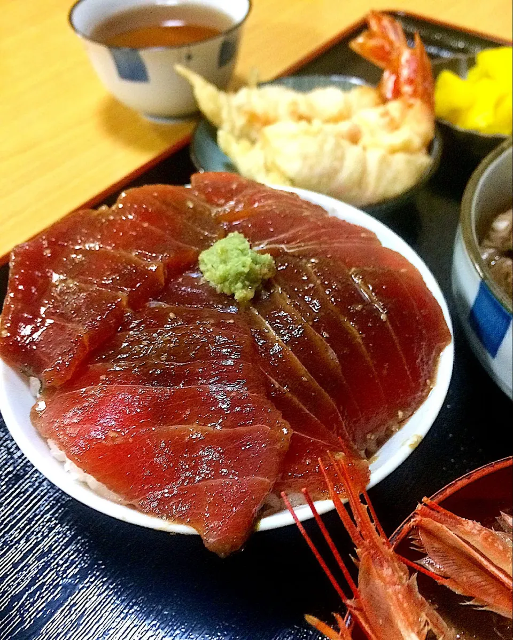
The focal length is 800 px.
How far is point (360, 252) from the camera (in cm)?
27.4
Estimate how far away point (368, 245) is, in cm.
27.8
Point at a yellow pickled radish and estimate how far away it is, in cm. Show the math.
Pixel: (479, 93)
Edge pixels: (451, 121), (512, 49)
Apparent size = √((512 − 451)² + (121 − 49)²) = 94 px
Physical size ≈ 4.3 cm
Distance = focal length × physical size ÷ apparent size = 800 × 4.3 ÷ 94 = 36.6 cm
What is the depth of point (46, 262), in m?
0.26
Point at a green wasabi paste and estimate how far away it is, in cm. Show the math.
Pixel: (235, 267)
Edge pixels: (200, 254), (271, 277)
Apparent size = √((271 − 200)² + (277 − 254)²) = 75 px
Physical size ≈ 2.4 cm
Distance = focal length × physical size ÷ apparent size = 800 × 2.4 ÷ 75 = 25.6 cm
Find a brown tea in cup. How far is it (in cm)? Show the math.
Pixel: (161, 25)
Edge pixels: (91, 33), (232, 20)
Apparent size = √((232 − 91)² + (33 − 20)²) = 142 px
Physical size ≈ 6.8 cm
Distance = focal length × physical size ÷ apparent size = 800 × 6.8 ÷ 142 = 38.3 cm
